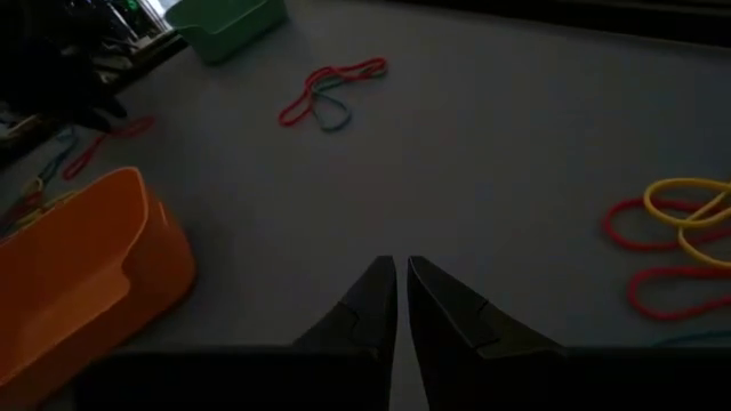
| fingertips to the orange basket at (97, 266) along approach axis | 157mm |
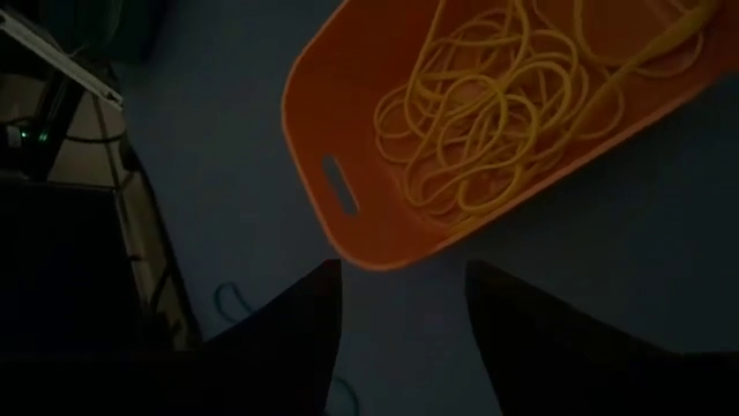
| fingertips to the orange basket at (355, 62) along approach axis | 91mm |
